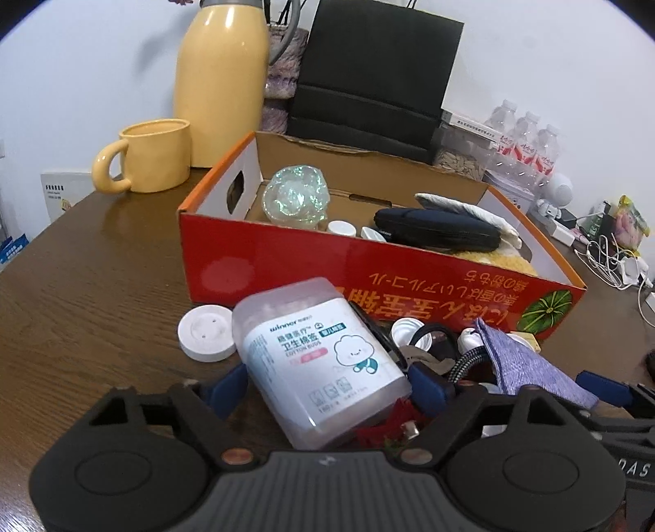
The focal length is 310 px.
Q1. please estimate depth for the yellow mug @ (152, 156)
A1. 28 cm

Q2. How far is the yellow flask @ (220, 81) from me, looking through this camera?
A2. 31 cm

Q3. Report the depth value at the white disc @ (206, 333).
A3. 17 cm

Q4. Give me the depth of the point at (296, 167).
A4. 26 cm

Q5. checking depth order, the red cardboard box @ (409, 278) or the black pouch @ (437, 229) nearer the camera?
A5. The red cardboard box

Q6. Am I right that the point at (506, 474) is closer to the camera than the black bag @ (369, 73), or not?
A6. Yes

